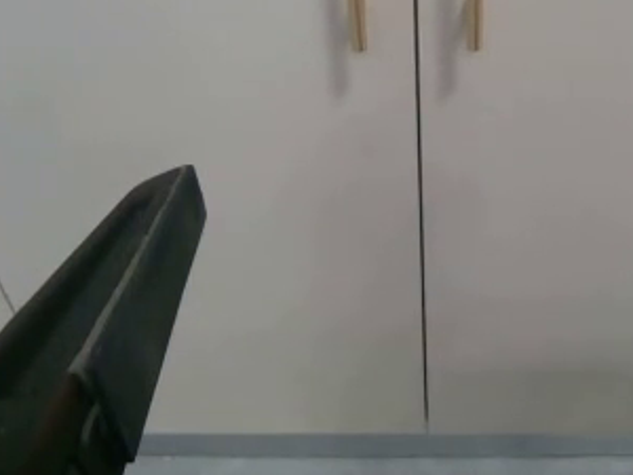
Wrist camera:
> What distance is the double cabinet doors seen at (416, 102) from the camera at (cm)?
52.4cm
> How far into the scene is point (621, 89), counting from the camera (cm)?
49.3cm
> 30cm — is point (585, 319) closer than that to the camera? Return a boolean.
false
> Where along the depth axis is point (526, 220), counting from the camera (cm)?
57.4cm
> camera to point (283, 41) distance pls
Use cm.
50.9cm
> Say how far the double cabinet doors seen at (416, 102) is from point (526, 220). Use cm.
14.5cm
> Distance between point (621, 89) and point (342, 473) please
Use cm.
55.5cm
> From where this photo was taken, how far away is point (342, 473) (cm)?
83.1cm
